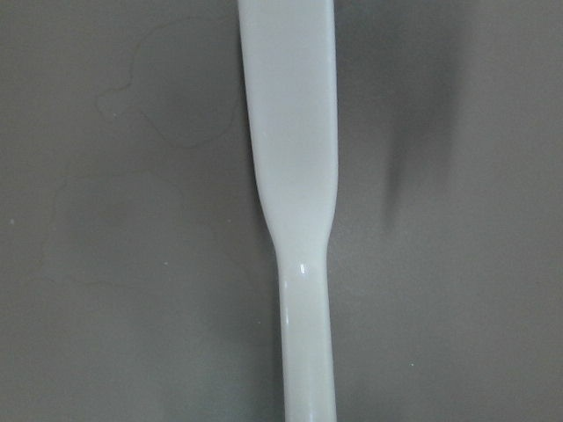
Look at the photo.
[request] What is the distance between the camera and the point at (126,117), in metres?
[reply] About 0.231 m
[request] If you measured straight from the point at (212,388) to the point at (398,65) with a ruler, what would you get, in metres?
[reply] About 0.236 m
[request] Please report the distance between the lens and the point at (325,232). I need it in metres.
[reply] About 0.190 m
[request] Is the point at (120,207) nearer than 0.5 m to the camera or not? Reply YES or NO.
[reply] YES
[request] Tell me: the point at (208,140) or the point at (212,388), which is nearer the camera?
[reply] The point at (208,140)
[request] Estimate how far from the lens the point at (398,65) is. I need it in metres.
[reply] About 0.220 m
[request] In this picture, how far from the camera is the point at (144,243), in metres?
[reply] About 0.252 m
